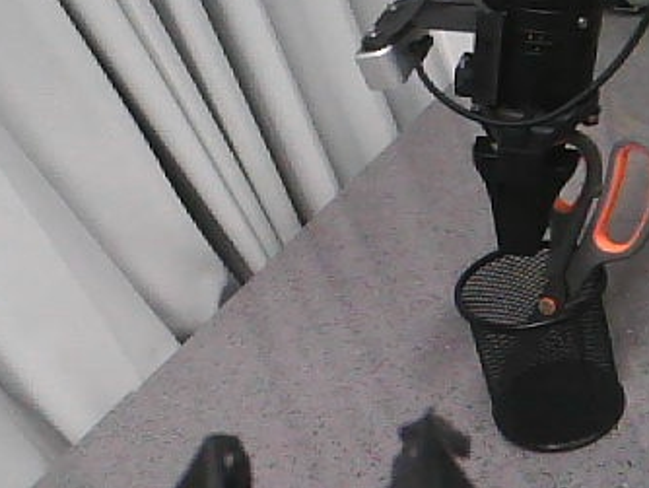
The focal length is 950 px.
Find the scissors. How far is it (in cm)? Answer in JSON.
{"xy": [576, 251], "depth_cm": 54.4}
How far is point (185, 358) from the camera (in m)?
0.834
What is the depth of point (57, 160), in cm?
78.3
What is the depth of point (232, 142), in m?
0.925
